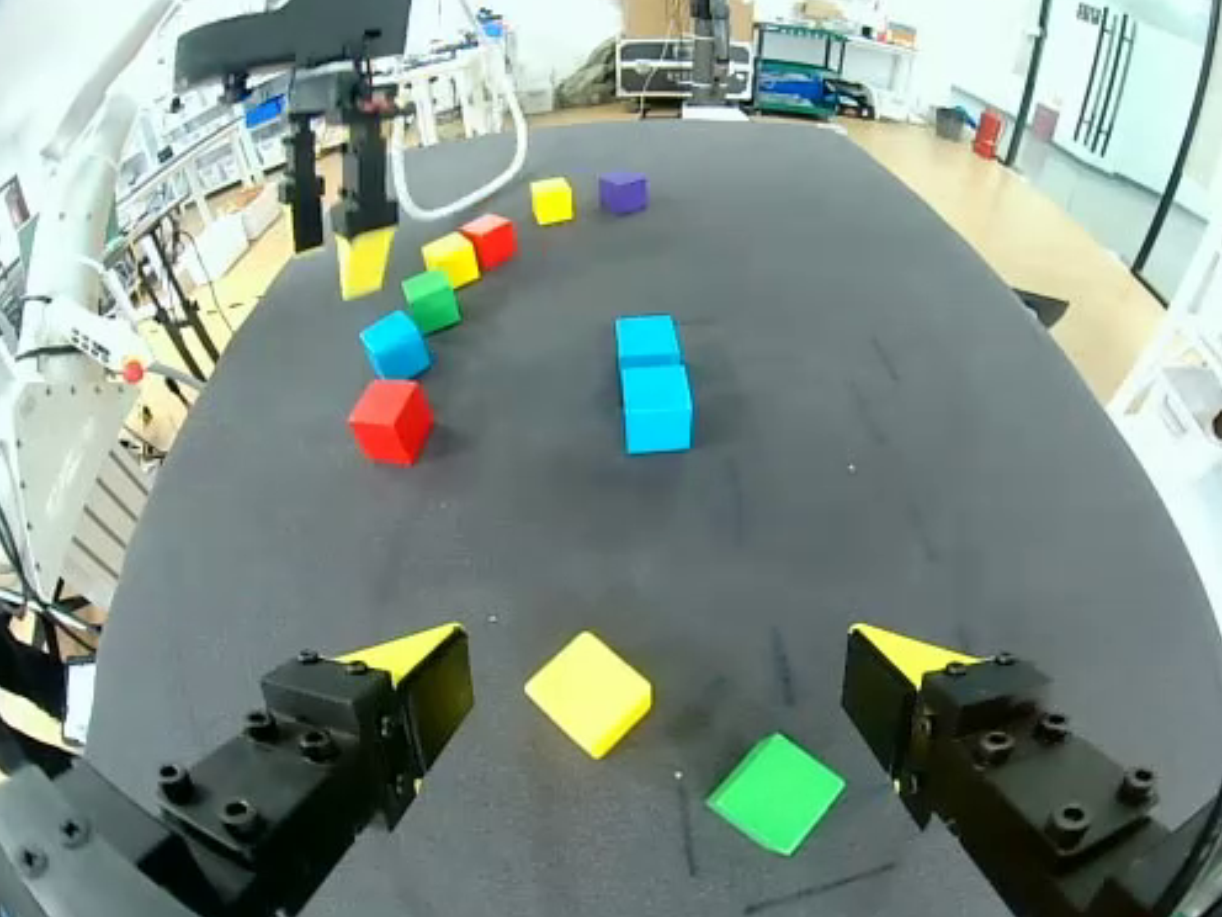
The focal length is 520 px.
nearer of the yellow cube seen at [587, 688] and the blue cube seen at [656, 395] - The yellow cube
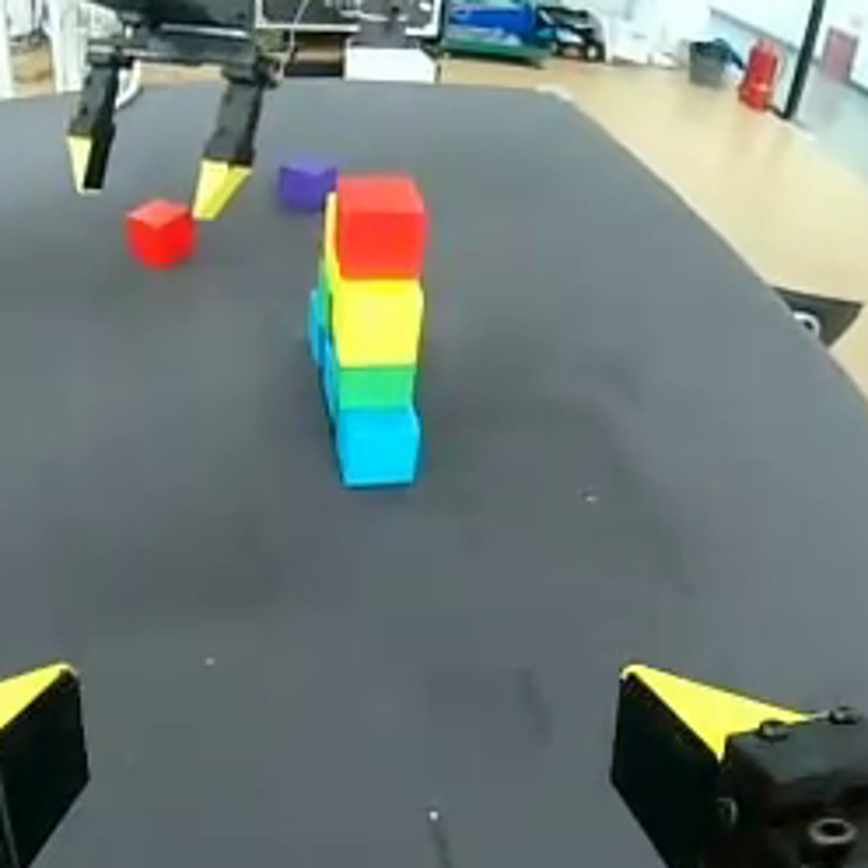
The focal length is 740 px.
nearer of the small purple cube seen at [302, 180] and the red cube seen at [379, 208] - The red cube
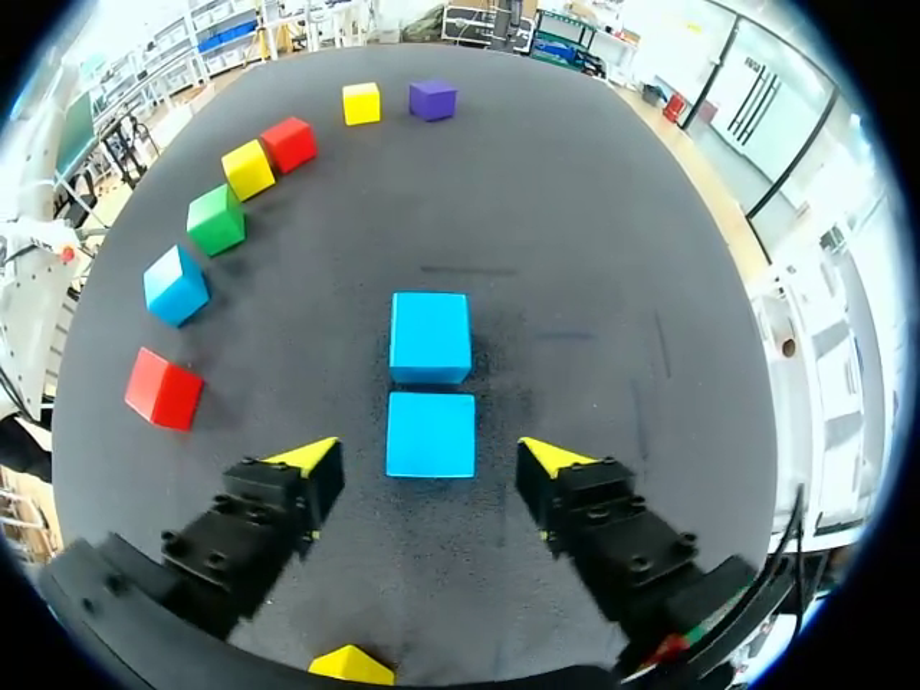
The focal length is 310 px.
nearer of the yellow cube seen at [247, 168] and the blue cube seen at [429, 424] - The blue cube
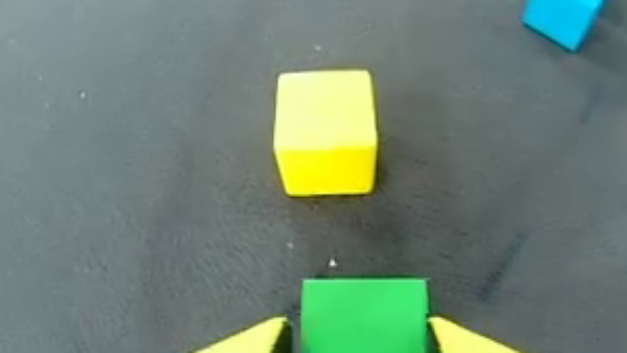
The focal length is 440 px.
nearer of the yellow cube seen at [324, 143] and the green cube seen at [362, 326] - The green cube
